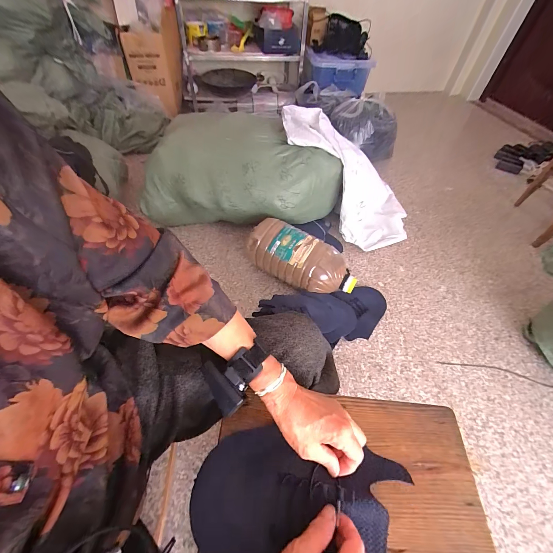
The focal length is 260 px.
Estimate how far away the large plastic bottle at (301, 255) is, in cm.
91.1
